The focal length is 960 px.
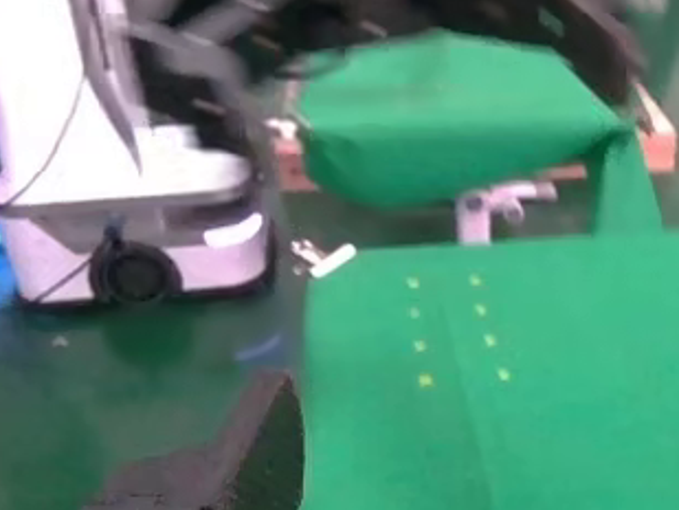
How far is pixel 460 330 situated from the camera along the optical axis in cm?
100.2

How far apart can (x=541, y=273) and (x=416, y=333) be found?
0.18 m

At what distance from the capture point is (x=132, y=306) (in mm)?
2226

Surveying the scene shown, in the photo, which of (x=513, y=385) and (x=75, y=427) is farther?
(x=75, y=427)

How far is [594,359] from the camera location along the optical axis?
928 millimetres

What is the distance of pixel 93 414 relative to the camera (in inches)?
74.60

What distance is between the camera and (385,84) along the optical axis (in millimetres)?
1685

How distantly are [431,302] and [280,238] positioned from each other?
1.27 meters

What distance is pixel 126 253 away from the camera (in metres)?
2.18

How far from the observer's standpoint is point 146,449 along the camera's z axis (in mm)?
1775

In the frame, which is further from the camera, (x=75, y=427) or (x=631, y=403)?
(x=75, y=427)

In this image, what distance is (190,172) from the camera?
2223 mm

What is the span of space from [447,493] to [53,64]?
152.7cm

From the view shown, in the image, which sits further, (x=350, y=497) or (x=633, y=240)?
(x=633, y=240)

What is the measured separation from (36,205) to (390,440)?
4.795 feet

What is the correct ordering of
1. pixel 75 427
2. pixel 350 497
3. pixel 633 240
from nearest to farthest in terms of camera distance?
pixel 350 497
pixel 633 240
pixel 75 427

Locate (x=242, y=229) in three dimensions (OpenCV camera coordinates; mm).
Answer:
(-198, -51, 2202)

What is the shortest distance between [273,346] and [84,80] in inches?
25.38

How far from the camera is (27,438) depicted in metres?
1.85

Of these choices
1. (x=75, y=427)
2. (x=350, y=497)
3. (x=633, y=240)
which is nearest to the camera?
(x=350, y=497)

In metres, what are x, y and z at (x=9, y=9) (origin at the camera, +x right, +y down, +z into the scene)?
(-0.598, -0.453, 2.012)

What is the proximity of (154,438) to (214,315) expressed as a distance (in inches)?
15.69

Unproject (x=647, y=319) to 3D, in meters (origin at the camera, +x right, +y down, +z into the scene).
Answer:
(0.325, 0.067, 0.977)
